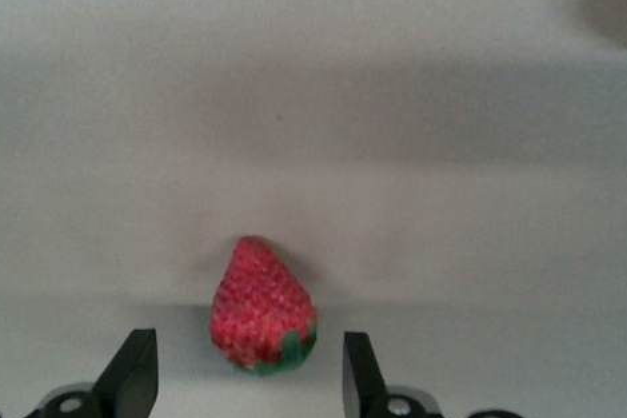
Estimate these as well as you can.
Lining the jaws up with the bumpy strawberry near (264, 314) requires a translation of 0.2 inches right and 0.8 inches up.
